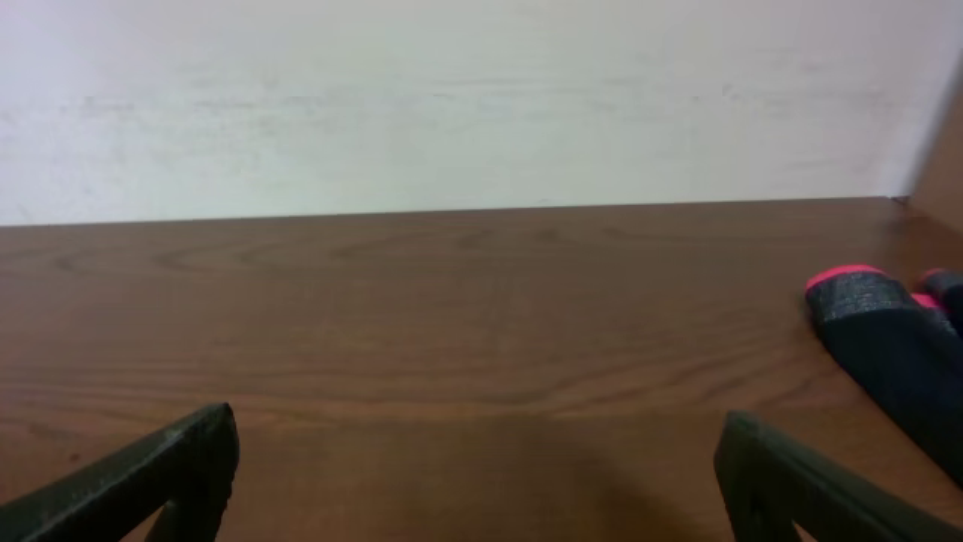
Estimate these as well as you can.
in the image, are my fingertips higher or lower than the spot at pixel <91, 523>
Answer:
In the image, the fingertips appear higher than the spot at pixel <91, 523>.
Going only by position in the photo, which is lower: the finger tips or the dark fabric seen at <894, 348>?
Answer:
The finger tips are lower in the photo.
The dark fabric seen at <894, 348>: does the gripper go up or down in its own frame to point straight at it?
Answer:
It's down.
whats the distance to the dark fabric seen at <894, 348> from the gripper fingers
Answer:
Distance is 37.7 cm.
